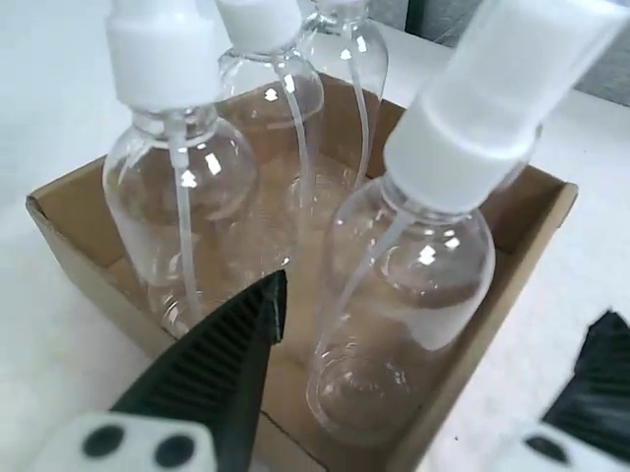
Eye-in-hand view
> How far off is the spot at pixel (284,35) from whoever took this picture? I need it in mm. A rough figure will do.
~133mm
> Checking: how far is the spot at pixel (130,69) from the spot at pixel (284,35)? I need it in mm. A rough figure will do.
~55mm
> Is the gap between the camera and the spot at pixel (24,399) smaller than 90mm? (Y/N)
N
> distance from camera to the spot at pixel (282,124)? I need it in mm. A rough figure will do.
~152mm
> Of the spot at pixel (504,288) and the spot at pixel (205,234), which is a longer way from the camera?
the spot at pixel (504,288)
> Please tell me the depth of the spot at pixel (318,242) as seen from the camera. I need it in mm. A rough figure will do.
~227mm
